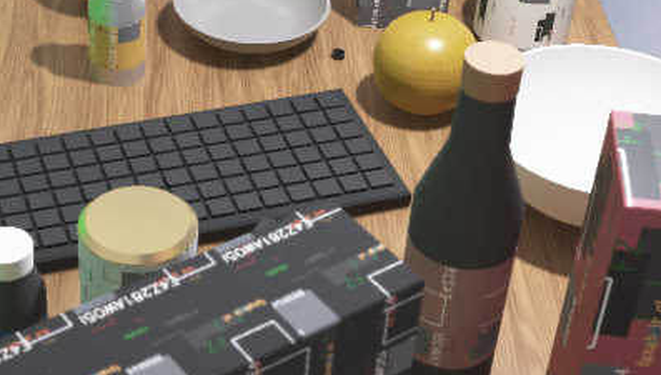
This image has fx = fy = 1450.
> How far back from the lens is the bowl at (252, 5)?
About 47 in.
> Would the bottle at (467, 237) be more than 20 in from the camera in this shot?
Yes.
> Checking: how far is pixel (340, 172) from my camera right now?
About 40 in.
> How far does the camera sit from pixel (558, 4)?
About 45 in.
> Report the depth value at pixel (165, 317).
About 20 in.
